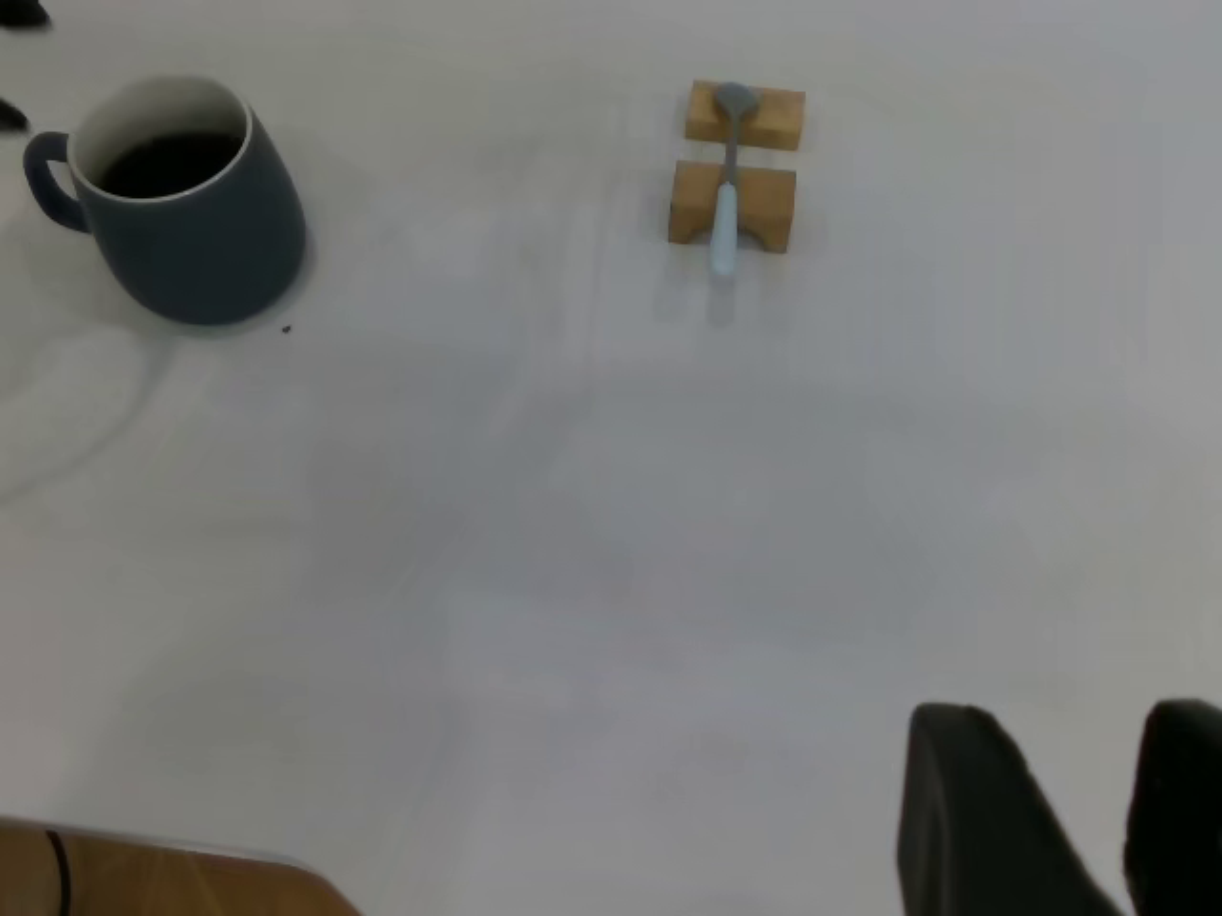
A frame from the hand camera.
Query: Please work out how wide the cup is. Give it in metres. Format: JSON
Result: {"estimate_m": 0.09}
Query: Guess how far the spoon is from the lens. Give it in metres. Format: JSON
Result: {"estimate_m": 0.55}
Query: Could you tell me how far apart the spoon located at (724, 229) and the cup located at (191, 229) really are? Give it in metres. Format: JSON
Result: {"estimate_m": 0.24}
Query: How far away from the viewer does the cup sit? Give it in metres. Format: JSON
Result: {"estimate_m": 0.50}
